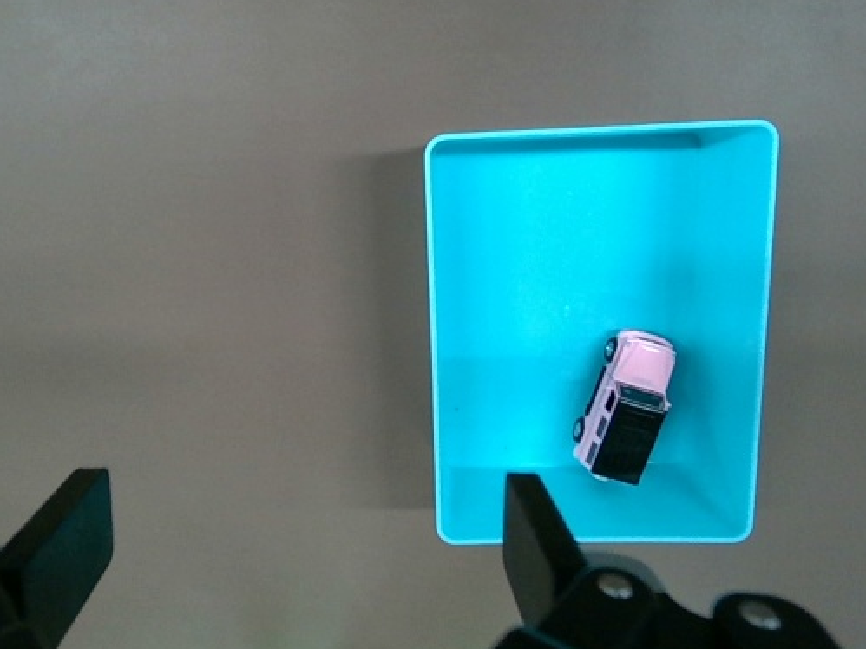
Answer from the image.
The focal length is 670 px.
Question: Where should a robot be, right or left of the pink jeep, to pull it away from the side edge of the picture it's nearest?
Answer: left

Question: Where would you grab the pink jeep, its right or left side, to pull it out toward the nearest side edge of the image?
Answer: right

